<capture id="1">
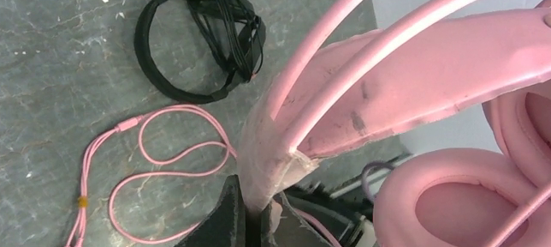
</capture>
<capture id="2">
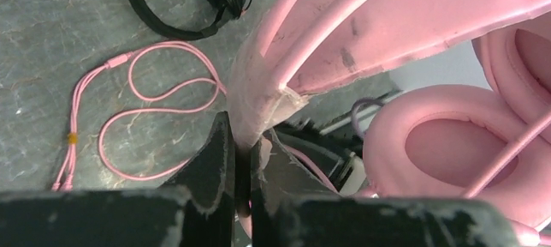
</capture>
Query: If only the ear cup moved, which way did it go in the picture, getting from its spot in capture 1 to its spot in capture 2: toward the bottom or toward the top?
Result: Toward the top
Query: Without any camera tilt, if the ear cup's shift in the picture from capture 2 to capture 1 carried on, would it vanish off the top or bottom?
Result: Bottom
